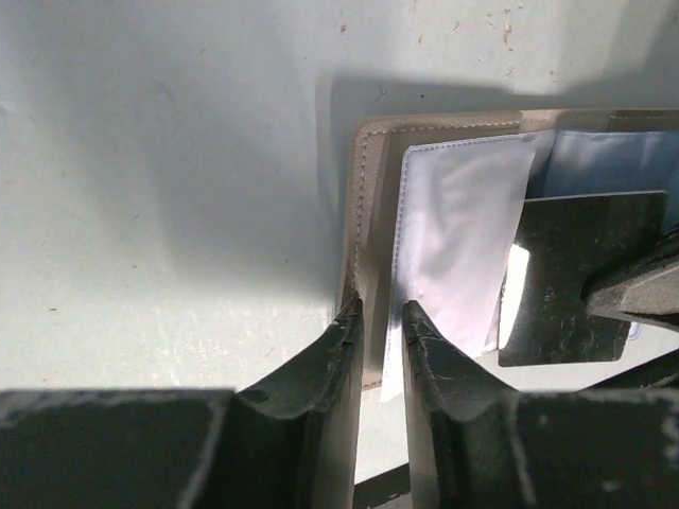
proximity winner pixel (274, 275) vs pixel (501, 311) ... Pixel (274, 275).
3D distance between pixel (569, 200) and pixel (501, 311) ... 50 mm.
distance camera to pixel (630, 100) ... 159 mm.
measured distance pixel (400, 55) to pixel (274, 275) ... 71 mm.
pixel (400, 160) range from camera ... 132 mm.
